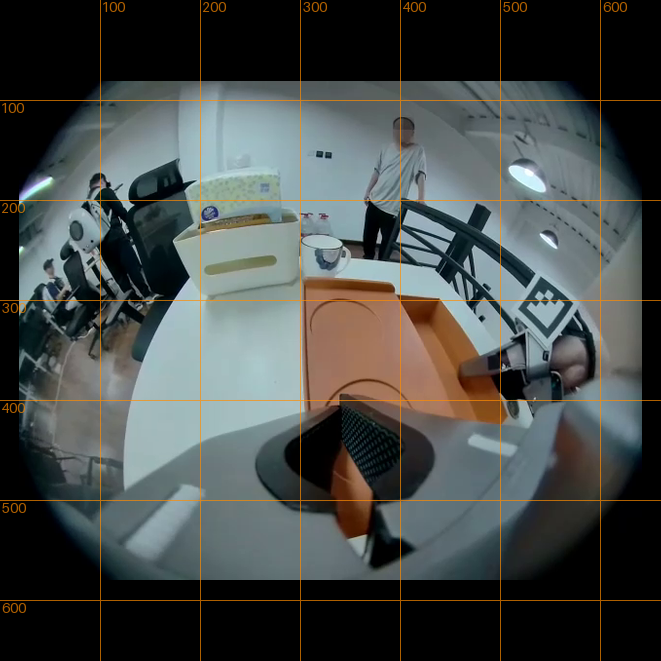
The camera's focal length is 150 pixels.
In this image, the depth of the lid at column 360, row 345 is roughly 14.5 centimeters.
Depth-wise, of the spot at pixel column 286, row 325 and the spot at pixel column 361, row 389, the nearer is the spot at pixel column 361, row 389.
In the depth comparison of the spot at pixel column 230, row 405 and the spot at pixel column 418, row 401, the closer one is the spot at pixel column 418, row 401.
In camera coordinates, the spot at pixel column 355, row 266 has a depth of 39.2 centimeters.
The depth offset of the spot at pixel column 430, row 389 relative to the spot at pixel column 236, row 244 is -5.8 centimeters.
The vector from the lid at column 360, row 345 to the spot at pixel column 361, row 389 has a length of 4.4 centimeters.
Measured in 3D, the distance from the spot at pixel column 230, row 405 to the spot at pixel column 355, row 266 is 41.0 centimeters.
